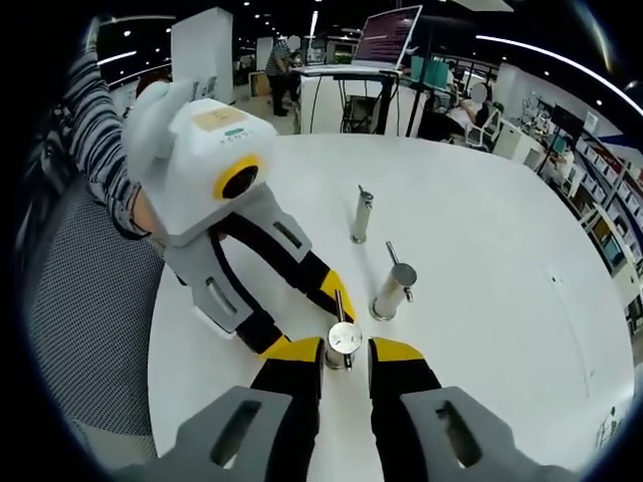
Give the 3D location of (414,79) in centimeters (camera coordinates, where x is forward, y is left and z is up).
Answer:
(121.8, -64.0, 132.3)

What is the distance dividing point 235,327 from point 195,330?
0.096m

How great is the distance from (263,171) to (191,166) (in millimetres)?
45

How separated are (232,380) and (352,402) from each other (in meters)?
0.099

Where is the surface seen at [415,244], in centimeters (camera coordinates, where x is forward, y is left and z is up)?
(24.6, -9.9, 0.1)

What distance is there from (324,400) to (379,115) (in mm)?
829

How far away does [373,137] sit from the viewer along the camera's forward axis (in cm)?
46.7

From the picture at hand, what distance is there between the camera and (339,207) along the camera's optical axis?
11.03 inches

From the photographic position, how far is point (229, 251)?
22.1 centimetres

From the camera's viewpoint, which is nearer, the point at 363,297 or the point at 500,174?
the point at 363,297

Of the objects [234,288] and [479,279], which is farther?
[479,279]

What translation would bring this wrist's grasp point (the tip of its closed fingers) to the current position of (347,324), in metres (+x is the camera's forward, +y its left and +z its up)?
(-0.011, -0.003, 0.017)

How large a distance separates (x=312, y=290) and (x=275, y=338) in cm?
4.5

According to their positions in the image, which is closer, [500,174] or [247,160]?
[247,160]

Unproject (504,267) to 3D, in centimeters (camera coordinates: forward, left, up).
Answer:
(22.9, -24.2, -3.2)

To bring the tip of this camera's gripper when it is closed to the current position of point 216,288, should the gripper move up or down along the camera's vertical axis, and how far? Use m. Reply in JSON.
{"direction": "up", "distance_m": 0.037}

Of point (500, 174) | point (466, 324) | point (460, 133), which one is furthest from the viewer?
point (460, 133)

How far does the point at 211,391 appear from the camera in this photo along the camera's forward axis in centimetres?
12.5

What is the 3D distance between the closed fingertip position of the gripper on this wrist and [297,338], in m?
0.058

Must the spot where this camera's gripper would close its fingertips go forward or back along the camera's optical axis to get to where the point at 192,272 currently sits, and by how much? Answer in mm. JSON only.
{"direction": "back", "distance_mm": 25}

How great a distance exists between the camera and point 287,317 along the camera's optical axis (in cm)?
17.9

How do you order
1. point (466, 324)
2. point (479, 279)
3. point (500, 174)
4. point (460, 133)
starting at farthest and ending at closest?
point (460, 133) → point (500, 174) → point (479, 279) → point (466, 324)

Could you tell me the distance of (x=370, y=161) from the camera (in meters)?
0.376

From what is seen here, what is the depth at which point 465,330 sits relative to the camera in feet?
0.570

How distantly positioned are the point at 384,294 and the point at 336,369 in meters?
0.073

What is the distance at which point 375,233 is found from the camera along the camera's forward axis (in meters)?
0.253

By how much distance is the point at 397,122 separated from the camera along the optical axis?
5.351 feet
